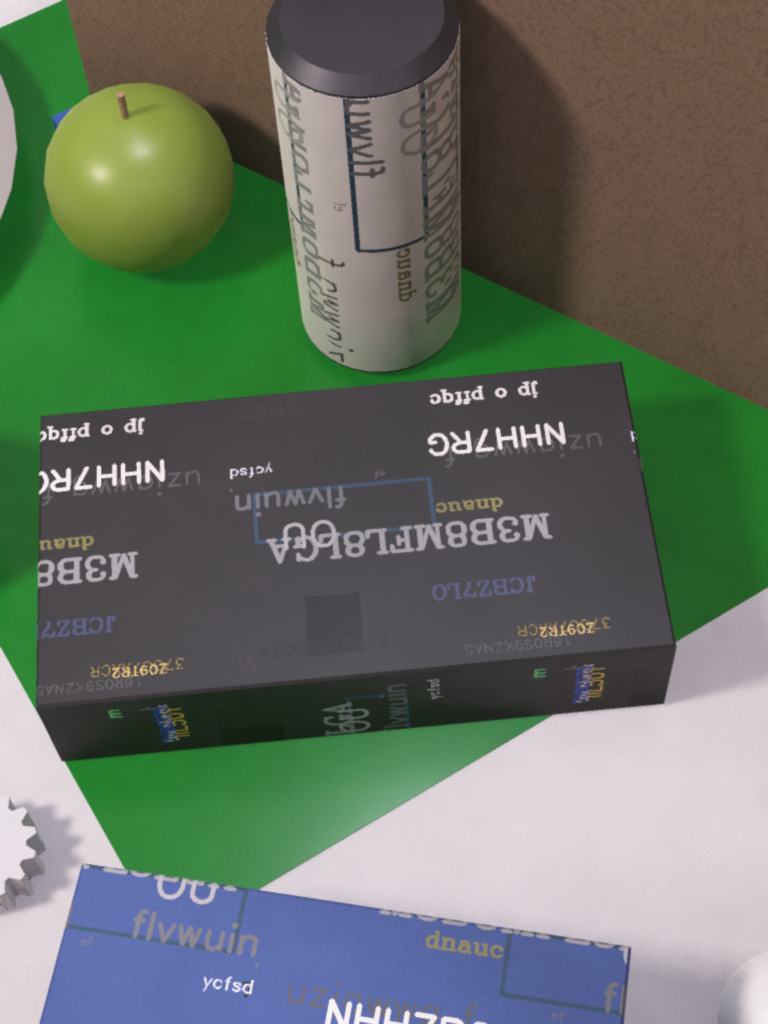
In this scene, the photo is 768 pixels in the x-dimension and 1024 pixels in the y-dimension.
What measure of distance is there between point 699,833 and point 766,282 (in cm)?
16.1

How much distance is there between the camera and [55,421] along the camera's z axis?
533 millimetres

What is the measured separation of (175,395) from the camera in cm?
58.3

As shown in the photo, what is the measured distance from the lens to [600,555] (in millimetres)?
502

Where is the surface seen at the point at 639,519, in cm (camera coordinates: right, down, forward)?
(7.3, 0.2, 50.8)

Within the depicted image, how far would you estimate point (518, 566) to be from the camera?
0.50 metres

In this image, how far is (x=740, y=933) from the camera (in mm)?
484

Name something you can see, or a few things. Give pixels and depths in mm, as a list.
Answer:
- box (346, 563): 504 mm

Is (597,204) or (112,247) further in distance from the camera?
(112,247)

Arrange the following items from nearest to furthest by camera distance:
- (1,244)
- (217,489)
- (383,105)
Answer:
(383,105)
(217,489)
(1,244)

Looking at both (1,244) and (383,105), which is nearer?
(383,105)

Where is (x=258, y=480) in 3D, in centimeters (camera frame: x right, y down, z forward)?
(-3.7, -0.9, 52.0)

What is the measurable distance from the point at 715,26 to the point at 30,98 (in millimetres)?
293

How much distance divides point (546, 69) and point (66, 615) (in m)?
0.21

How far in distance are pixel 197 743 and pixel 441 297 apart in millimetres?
159

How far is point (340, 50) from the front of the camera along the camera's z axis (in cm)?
47.5

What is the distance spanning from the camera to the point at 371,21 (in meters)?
0.48

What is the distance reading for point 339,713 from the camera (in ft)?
1.66
